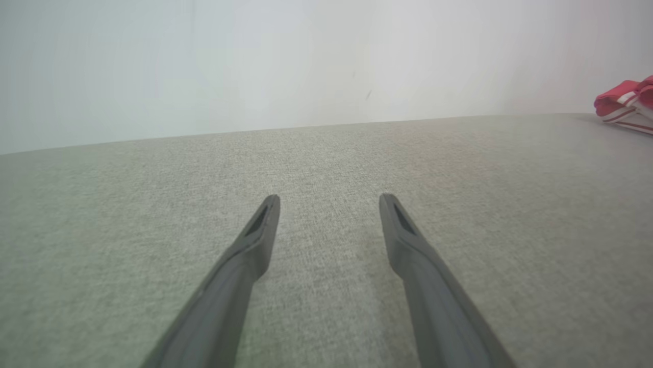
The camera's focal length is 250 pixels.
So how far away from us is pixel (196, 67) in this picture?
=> 371 millimeters.
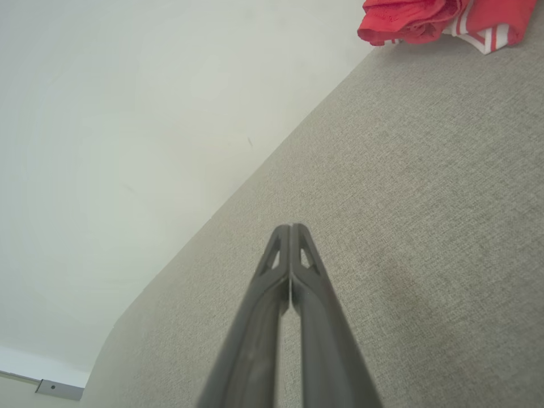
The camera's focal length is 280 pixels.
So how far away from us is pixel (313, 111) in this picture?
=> 417 millimeters.
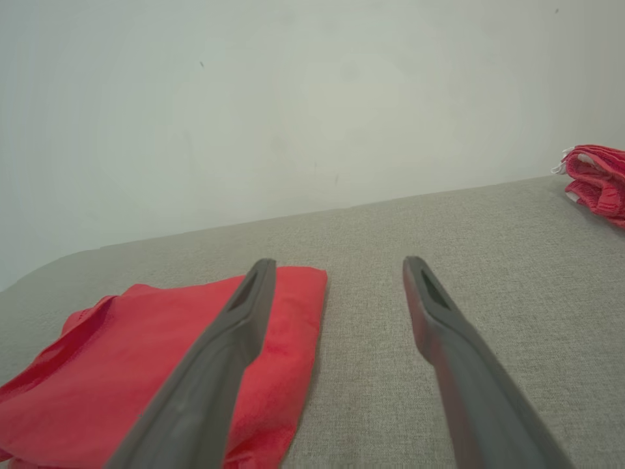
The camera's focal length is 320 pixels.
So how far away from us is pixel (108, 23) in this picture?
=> 601 millimeters.
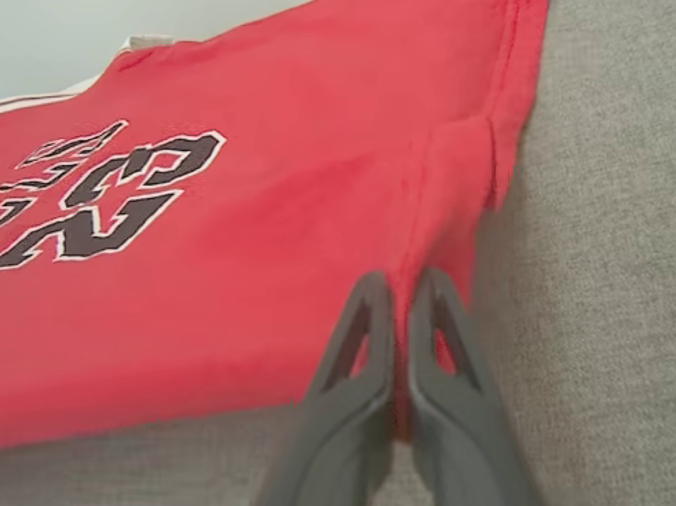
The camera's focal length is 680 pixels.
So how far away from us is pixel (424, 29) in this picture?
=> 283 millimeters.
